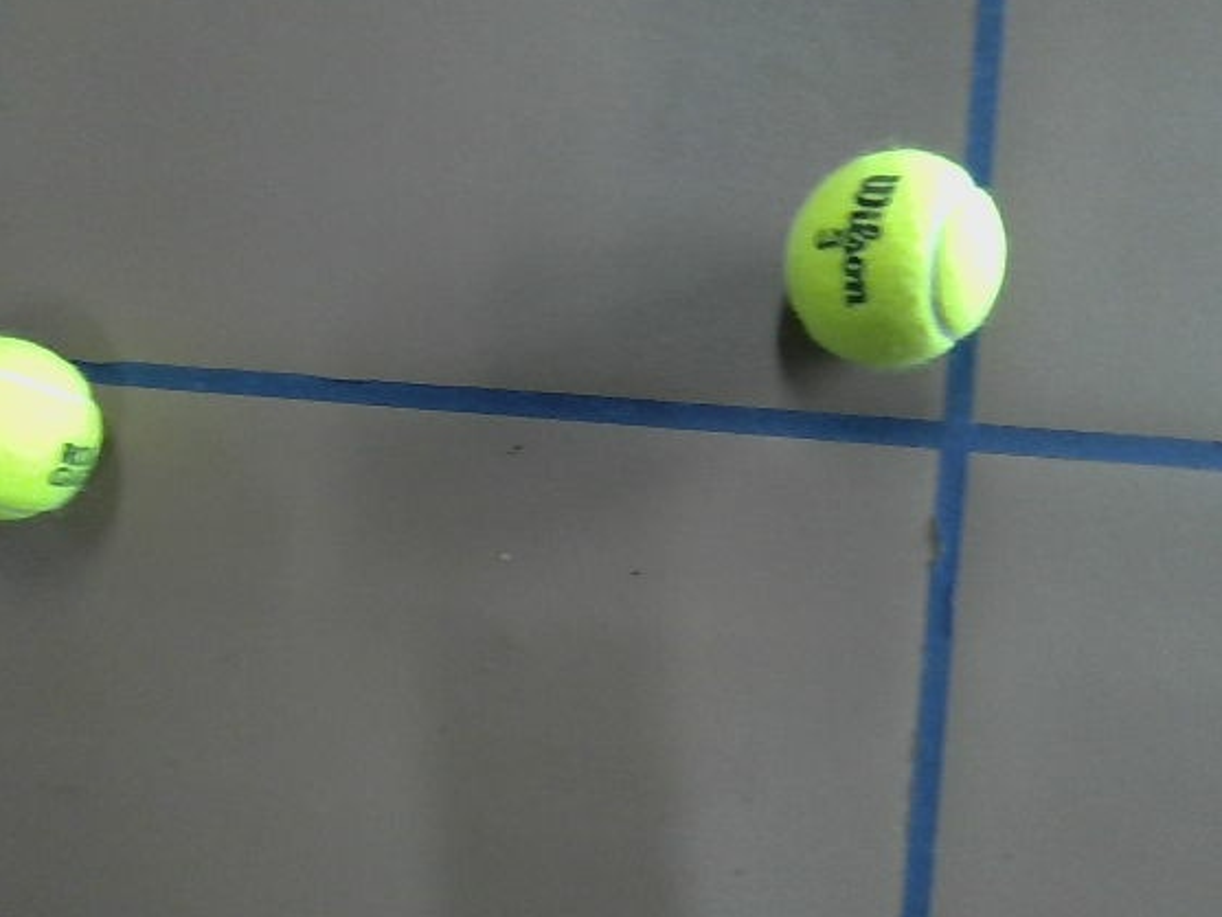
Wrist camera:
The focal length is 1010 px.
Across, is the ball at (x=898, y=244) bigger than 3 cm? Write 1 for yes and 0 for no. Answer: 1
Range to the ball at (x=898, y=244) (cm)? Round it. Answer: 30
